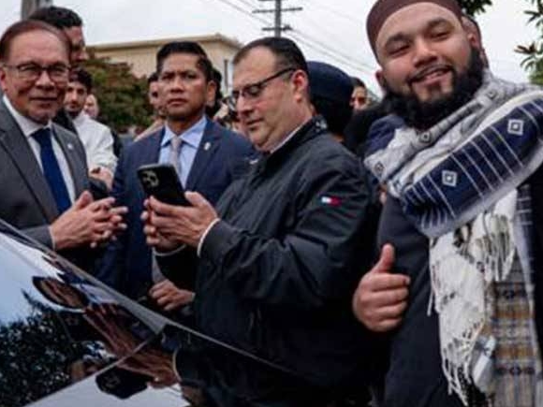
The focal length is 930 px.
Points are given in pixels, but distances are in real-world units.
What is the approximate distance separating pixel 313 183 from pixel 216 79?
2.11 meters

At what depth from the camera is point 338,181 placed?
2.57 m

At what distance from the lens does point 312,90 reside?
3845 millimetres

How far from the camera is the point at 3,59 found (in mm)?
3363

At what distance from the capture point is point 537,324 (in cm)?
182

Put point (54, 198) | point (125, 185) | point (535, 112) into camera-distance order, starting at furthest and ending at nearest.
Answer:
1. point (125, 185)
2. point (54, 198)
3. point (535, 112)

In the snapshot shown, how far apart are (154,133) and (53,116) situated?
844 mm

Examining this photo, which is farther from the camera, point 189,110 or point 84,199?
point 189,110

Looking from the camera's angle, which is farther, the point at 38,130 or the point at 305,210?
the point at 38,130

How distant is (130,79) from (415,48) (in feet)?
133

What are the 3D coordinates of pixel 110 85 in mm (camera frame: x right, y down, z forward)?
(-6971, -5121, 40501)

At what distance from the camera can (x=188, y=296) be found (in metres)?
3.33

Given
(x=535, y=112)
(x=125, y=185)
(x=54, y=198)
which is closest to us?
(x=535, y=112)

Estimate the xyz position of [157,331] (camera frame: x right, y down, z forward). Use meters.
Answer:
(-0.26, 0.29, 2.14)

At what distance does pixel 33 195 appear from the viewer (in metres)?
3.19

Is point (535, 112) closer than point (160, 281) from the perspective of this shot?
Yes

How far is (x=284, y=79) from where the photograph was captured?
2.95m

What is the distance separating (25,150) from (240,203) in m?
0.85

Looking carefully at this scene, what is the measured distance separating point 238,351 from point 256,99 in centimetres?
96

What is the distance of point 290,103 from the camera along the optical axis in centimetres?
292

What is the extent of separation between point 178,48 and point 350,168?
5.88ft

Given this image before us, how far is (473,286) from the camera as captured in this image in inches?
70.6

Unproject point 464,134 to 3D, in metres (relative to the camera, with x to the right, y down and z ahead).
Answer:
(0.40, -0.14, 1.91)
